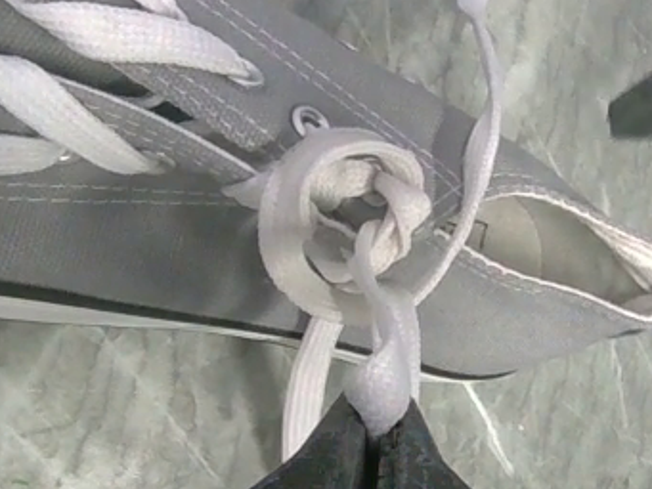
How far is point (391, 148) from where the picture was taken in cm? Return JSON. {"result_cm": 15.2}
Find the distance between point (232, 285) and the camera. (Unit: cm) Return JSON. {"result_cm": 18.4}
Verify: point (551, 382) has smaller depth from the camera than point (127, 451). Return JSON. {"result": false}
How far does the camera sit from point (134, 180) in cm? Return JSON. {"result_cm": 16.4}
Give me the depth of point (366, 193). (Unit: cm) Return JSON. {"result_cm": 15.9}
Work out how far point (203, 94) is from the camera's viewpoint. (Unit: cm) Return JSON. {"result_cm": 15.2}
